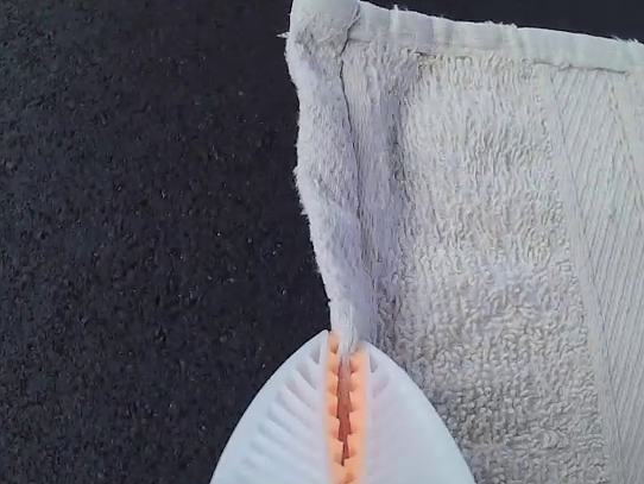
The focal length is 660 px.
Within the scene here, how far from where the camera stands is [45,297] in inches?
5.12

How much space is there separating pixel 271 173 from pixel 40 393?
70mm

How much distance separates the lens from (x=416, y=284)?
126 millimetres

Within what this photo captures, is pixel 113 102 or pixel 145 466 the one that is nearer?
pixel 145 466

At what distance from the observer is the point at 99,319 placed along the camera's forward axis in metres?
0.129

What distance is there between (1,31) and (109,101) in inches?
1.85

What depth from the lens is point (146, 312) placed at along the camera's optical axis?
0.130 metres

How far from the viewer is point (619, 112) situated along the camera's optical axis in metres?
0.140

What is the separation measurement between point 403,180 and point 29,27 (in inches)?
4.24

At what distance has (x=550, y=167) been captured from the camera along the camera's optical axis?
13.5cm

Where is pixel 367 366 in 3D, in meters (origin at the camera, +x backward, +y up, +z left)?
(-0.113, -0.022, -0.008)

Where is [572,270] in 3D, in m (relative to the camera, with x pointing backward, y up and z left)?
(-0.128, -0.006, -0.052)

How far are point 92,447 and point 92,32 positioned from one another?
0.100 metres

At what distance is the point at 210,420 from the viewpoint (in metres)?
0.124

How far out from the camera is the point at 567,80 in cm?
14.2

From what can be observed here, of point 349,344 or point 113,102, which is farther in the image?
point 113,102

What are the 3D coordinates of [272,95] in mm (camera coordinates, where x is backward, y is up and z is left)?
(-144, 33, 11)

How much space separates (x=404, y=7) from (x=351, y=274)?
72 mm

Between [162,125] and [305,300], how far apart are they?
5.1 cm

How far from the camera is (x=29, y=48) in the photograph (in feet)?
0.487
